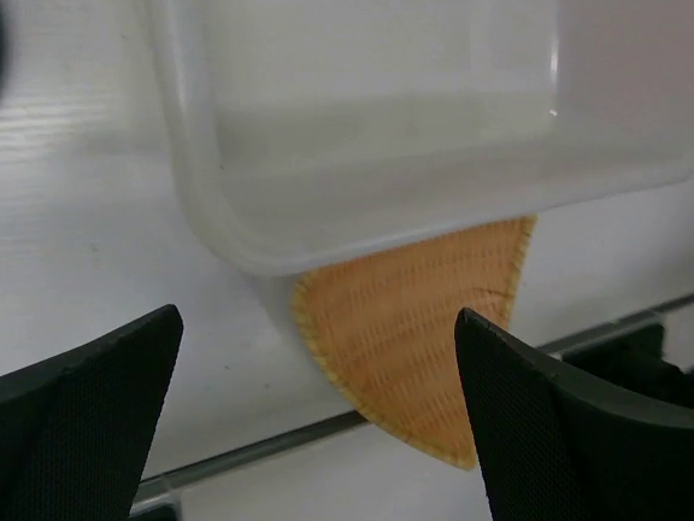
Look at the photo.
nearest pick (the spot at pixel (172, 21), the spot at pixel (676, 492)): the spot at pixel (676, 492)
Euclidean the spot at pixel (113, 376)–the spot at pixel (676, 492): 10.2 centimetres
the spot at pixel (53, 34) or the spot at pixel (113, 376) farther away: the spot at pixel (53, 34)
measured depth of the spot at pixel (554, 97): 43.8 centimetres
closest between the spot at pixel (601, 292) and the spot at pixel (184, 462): the spot at pixel (184, 462)
